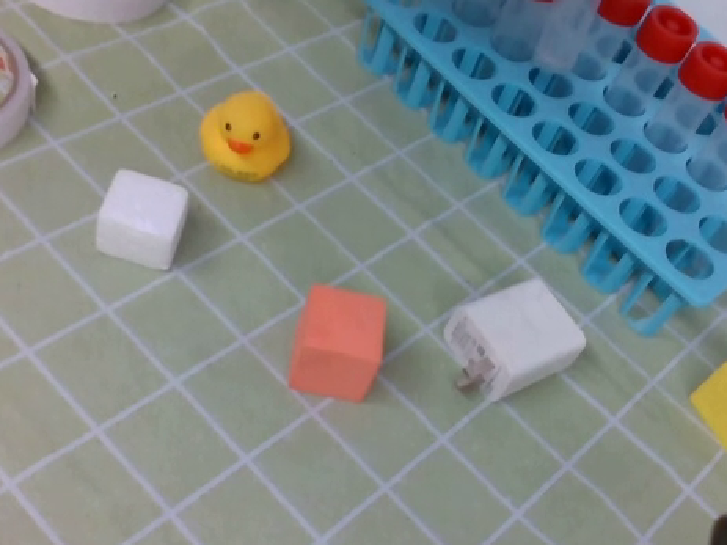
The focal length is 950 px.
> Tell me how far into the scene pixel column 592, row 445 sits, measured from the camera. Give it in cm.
Approx. 48.0 cm
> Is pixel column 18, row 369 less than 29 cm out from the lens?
No
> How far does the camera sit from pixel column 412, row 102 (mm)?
Approx. 602 mm
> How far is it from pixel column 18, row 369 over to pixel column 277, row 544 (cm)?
Approx. 13.8 cm
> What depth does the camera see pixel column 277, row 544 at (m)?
Approx. 0.404 m
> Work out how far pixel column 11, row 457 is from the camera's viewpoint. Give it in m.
Approx. 0.398 m
